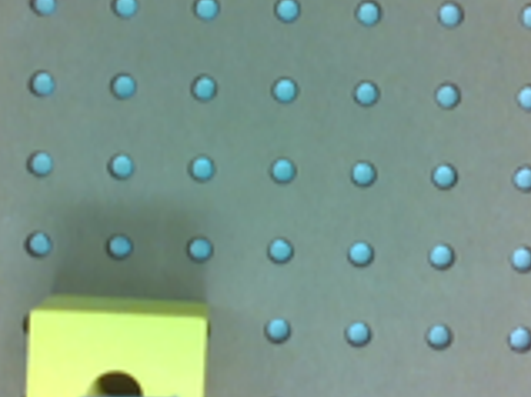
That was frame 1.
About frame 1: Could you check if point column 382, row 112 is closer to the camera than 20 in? Yes.
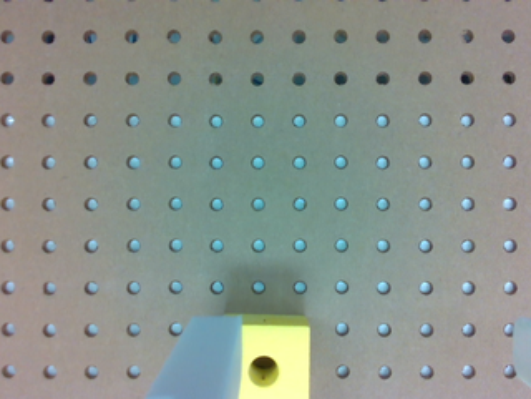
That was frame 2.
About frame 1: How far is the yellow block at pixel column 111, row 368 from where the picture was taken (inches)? That's 11.6 in.
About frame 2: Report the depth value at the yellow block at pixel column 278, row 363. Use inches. About 11.1 in from the camera.
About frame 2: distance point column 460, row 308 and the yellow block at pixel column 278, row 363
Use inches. About 4.6 in, straight-line.
